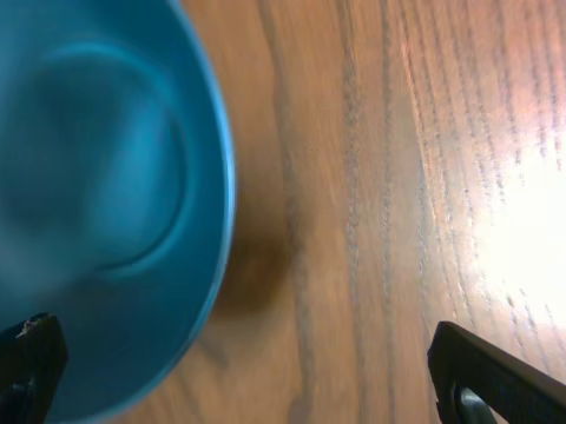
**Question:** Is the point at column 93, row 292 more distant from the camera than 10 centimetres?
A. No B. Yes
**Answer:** B.

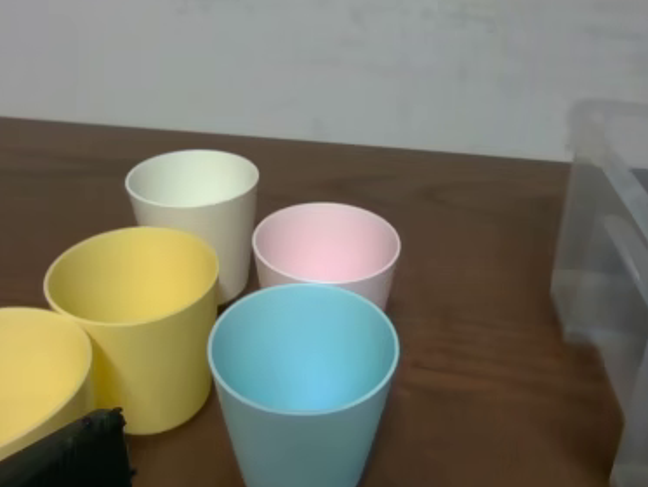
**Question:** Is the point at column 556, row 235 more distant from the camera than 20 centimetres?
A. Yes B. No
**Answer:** A.

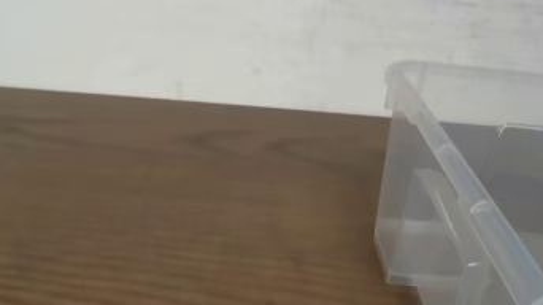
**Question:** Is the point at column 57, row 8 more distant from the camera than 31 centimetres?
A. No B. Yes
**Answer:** B.

